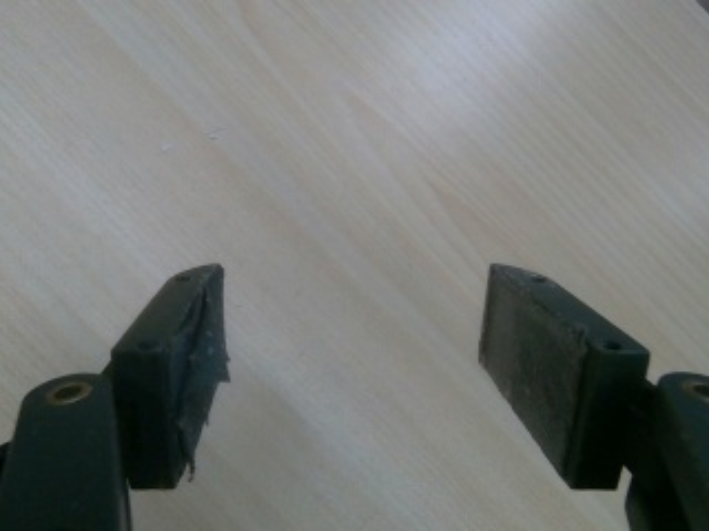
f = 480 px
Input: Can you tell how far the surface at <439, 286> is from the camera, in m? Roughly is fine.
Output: 0.19 meters
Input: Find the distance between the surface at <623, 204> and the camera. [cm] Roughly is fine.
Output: 25 centimeters
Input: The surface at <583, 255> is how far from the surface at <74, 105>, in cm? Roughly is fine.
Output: 22 centimeters
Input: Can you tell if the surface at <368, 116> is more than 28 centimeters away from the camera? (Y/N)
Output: N
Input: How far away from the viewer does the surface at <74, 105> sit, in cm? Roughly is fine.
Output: 15 centimeters
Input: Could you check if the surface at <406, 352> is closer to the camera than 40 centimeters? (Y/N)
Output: Y
